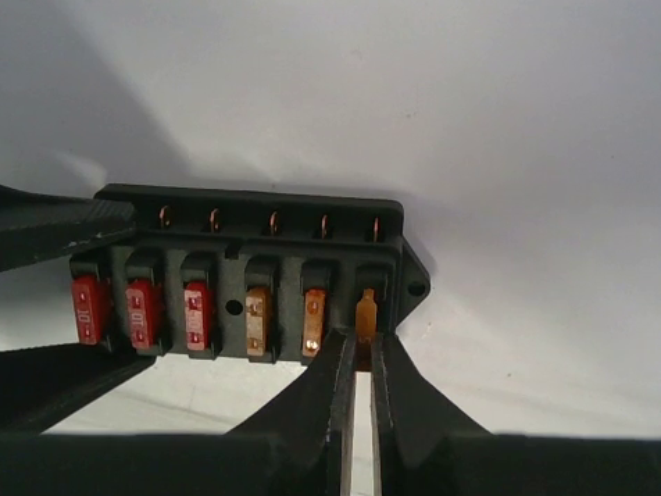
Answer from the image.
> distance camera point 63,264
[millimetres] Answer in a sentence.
The camera is 191 millimetres from point 63,264.
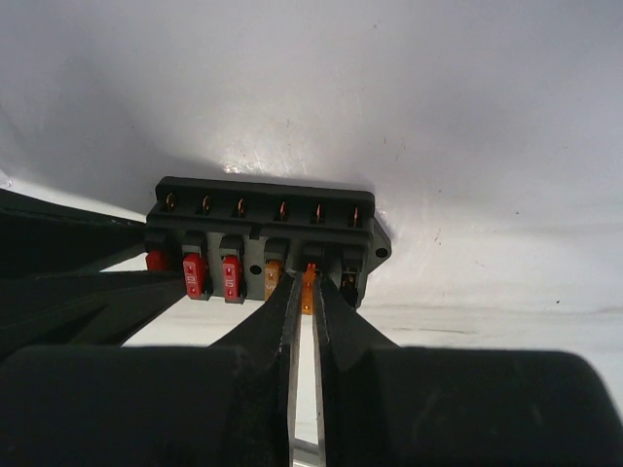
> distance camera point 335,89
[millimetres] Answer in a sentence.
The camera is 138 millimetres from point 335,89.
